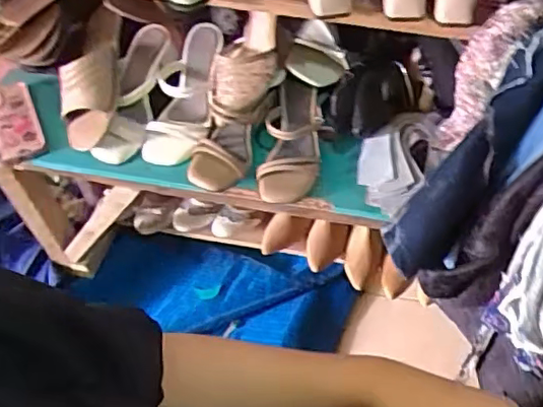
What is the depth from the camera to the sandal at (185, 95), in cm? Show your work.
Edge pixels: (203, 22), (169, 166)
Physical size across the line of sight ≈ 22.9 cm
Size in pixels = √((203 - 169)² + (166 - 22)²) = 148 px
Focal length ≈ 600 px
Depth = focal length · physical size / size in pixels = 600 · 22.9 / 148 = 92.8 cm
